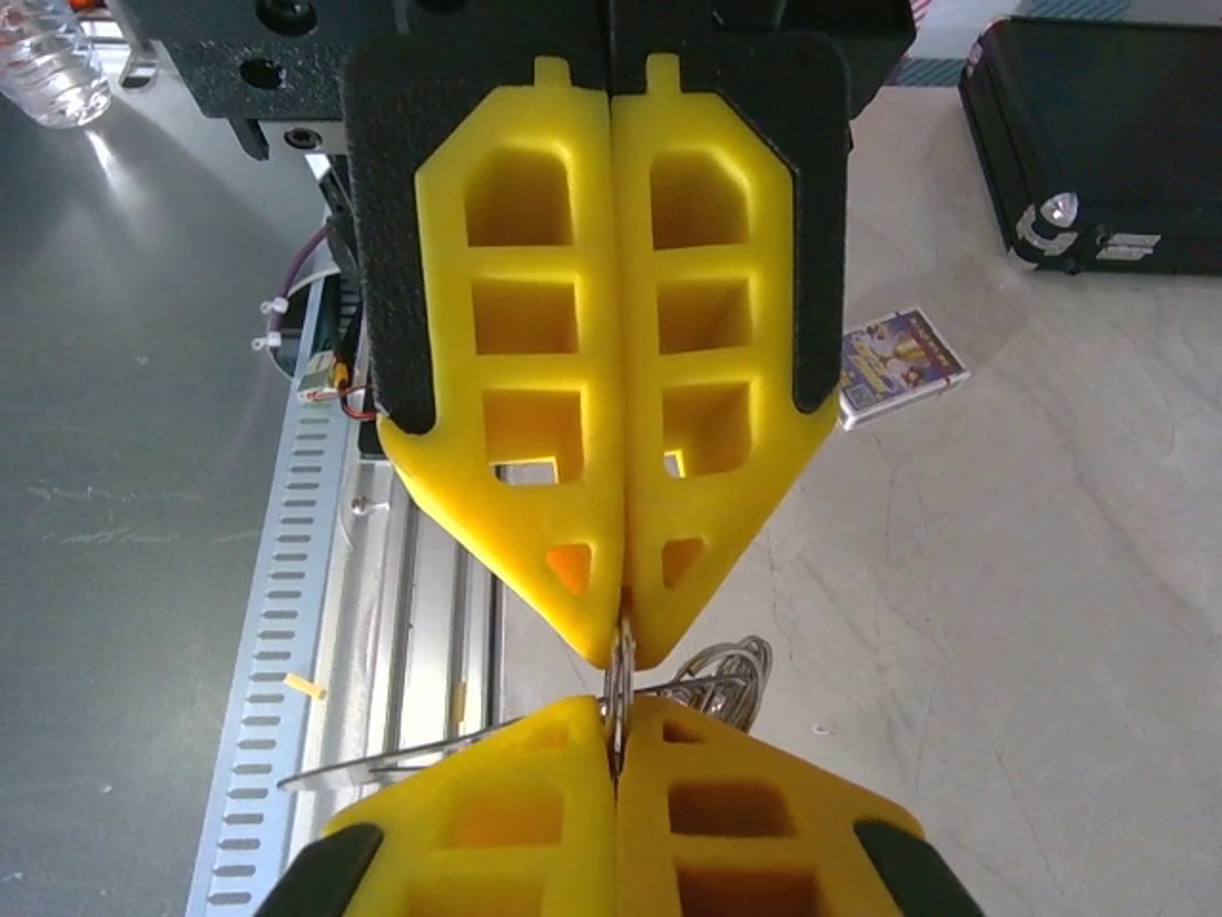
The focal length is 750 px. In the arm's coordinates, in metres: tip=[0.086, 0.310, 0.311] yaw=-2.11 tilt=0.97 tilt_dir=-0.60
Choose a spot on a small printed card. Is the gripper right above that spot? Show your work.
Small printed card: pixel (898, 365)
Going straight down, the gripper lands at: (558, 846)
Gap right in the image ≈ 0.206 m
Gap up in the image ≈ 0.268 m
Image right, in the arm's axes = (cos(yaw), sin(yaw)) = (cos(-2.11), sin(-2.11)) = (-0.513, -0.858)
Image up, in the arm's axes = (-sin(yaw), cos(yaw)) = (0.858, -0.513)
Move = gap right × image right + gap up × image up = 0.206 × (-0.513, -0.858) + 0.268 × (0.858, -0.513) = (0.124, -0.314) m
Goal = tip + move = (0.086, 0.310) + (0.124, -0.314) = (0.210, -0.004) m
Length of the move = √(0.124² + (-0.314)²) = 0.338 m
Lined up (within 0.02 m)? 0.338 ≥ 0.02, so no
